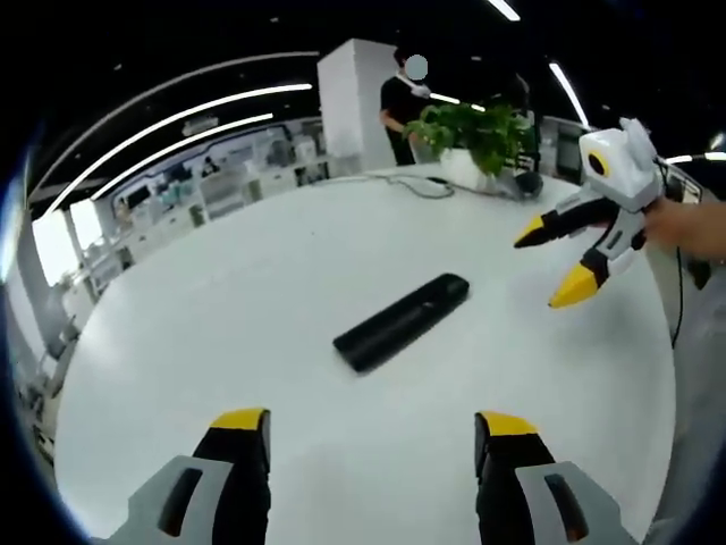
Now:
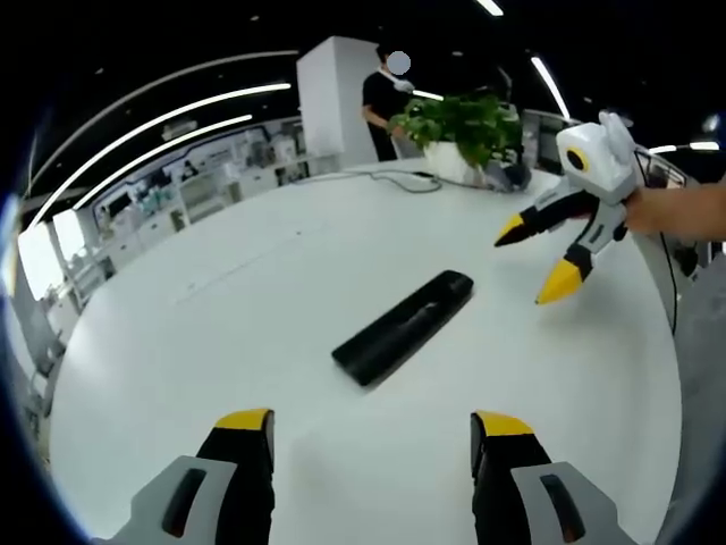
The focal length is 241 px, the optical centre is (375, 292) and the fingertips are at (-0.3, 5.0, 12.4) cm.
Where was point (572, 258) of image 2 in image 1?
[588, 263]
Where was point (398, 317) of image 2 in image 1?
[397, 312]
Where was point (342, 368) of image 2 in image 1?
[341, 355]
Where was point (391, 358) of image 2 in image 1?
[387, 348]
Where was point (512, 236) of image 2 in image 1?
[531, 239]
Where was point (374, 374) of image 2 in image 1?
[369, 360]
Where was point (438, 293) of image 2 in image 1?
[435, 294]
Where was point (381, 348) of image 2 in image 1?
[380, 338]
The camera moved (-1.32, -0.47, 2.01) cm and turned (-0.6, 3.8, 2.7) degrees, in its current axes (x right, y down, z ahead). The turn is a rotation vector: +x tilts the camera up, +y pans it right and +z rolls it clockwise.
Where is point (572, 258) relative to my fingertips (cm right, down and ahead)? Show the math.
Same point in image 1: (588, 263)
Lens distortion: too large to triangulate
Estimated depth ≈ 16.0 cm
Right of the camera ≈ 17.5 cm
Down from the camera ≈ -3.1 cm
Offset = (right, down, depth) - fingertips = (17.5, -3.1, 16.0) - (-0.3, 5.0, 12.4) = (17.8, -8.1, 3.6) cm
Between the fingers? no
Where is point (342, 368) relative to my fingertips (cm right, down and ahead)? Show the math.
Same point in image 1: (341, 355)
Lens distortion: small
Corrected for the turn = (341, 355) rotated by (0.6, -3.8, -2.7) degrees = (328, 355)
Shift in x = 328 - 342 = -14 px
Pixels from centre = 328 - 375 = -47 px
Depth = (focal length × move right - pixels from centre × move ahead) / shift = (241 × (-1.32) - (-47) × 2.01) / (-14) = (-318.12 - (-94.47)) / (-14) = -223.65 / (-14) = 16.0 cm
Right of the camera ≈ -2.3 cm
Down from the camera ≈ 5.2 cm
Offset = (right, down, depth) - fingertips = (-2.3, 5.2, 16.0) - (-0.3, 5.0, 12.4) = (-2.0, 0.2, 3.6) cm
Between the fingers? no
